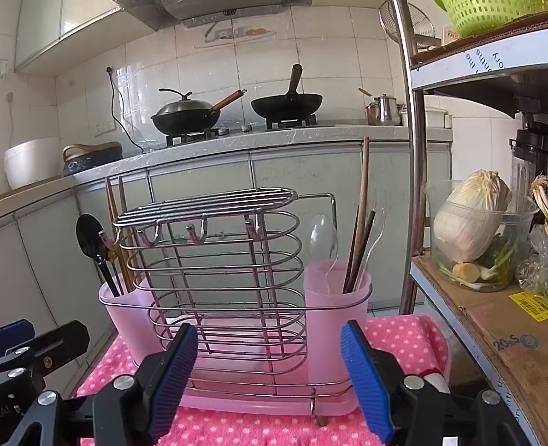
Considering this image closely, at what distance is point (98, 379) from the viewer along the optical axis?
31.8cm

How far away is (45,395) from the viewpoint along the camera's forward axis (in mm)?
56

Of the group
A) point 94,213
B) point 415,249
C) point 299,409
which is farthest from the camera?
point 94,213

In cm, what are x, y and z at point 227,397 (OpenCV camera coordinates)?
(-5.1, 19.0, 26.7)

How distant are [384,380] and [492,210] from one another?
0.471 metres

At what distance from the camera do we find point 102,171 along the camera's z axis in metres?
0.994

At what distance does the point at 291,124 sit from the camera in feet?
4.032

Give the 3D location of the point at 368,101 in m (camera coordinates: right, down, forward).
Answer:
(0.523, -0.688, 1.434)

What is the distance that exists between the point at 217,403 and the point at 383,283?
1.017 m

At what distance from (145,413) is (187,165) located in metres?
1.013

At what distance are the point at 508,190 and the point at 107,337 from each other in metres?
1.589

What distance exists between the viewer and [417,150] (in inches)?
19.98

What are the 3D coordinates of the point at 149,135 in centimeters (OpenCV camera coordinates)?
(-72.6, -52.9, 150.5)

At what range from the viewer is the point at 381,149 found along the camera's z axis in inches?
38.02

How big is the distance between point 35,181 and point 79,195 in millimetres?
300

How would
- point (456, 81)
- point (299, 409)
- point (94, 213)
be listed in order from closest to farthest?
point (299, 409)
point (456, 81)
point (94, 213)

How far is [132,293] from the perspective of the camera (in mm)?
256

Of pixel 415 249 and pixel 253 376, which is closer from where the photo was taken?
pixel 253 376

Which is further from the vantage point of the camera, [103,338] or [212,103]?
[212,103]

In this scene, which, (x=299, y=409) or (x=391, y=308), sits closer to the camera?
(x=299, y=409)

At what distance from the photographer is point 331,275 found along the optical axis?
0.800ft

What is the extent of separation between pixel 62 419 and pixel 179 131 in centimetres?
129.4

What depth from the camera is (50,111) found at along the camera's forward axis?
1.373 m
